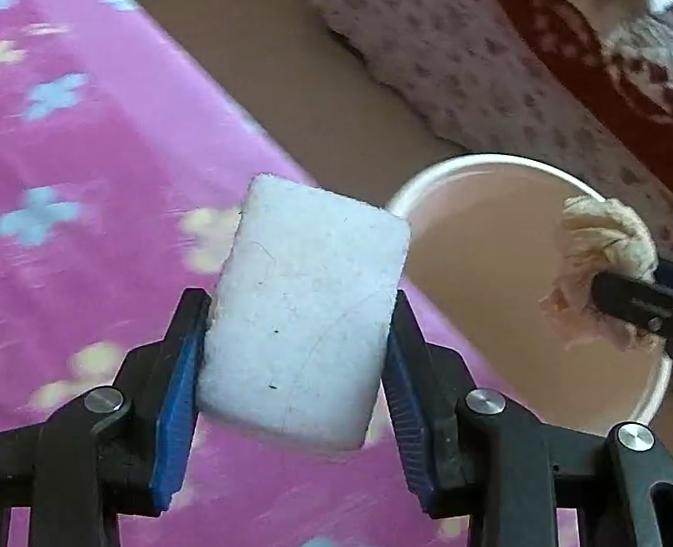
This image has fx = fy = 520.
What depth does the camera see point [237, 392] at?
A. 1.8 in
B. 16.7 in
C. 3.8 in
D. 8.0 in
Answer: C. 3.8 in
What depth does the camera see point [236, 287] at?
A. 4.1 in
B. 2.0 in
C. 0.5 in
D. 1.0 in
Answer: A. 4.1 in
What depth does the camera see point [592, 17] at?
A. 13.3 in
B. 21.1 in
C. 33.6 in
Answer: B. 21.1 in
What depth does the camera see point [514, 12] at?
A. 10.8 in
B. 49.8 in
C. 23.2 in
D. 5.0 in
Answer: C. 23.2 in
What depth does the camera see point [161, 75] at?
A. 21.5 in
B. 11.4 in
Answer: B. 11.4 in
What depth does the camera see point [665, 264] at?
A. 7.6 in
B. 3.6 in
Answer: A. 7.6 in
